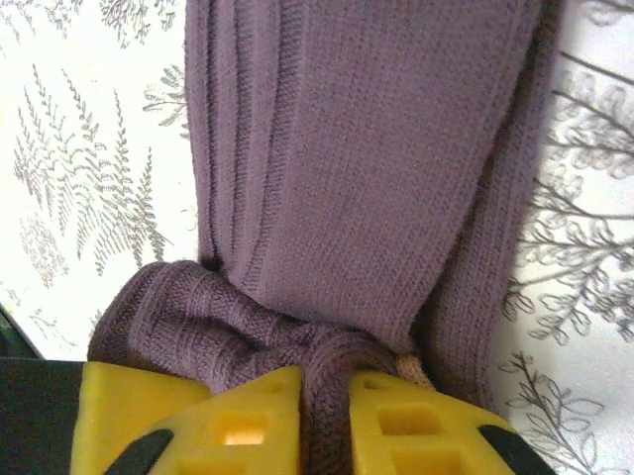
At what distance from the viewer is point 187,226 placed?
14.0 centimetres

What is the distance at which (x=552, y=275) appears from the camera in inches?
2.86

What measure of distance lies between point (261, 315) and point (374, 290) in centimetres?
3.7

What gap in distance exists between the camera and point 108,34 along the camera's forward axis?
13.8 cm

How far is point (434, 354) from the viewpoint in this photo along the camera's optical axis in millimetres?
86

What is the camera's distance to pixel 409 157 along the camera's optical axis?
0.249ft

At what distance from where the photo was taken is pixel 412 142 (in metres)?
0.07

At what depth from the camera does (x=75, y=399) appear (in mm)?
91

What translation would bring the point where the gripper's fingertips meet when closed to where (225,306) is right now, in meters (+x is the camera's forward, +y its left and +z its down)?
(0.018, 0.028, -0.016)

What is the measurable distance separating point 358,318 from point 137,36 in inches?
4.62

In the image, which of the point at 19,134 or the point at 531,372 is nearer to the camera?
the point at 531,372

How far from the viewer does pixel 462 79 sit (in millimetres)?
67

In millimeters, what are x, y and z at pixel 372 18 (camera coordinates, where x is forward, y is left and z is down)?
(72, -10, -41)

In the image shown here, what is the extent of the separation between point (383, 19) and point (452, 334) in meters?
0.07

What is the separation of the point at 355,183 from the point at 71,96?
0.15 meters

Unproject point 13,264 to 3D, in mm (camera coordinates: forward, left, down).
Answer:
(295, 236, 21)

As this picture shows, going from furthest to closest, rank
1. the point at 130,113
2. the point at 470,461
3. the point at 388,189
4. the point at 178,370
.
the point at 130,113 > the point at 178,370 > the point at 388,189 > the point at 470,461

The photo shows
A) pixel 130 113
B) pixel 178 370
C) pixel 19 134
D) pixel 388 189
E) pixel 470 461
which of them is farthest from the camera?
pixel 19 134

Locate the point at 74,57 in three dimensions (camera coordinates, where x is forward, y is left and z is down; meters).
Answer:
(0.156, 0.100, -0.073)

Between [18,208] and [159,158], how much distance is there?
180 mm

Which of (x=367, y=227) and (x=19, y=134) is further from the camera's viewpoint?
(x=19, y=134)

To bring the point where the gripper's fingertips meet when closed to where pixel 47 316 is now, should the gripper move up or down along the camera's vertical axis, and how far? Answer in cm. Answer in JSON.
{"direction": "down", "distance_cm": 2.2}

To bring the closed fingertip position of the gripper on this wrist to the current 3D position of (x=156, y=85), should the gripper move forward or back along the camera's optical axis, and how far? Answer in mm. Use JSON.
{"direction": "forward", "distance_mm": 36}

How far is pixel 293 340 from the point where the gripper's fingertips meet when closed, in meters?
0.01

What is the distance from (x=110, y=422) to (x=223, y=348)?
0.098 ft

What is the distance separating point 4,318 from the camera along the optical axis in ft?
1.15

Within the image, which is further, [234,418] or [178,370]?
[178,370]
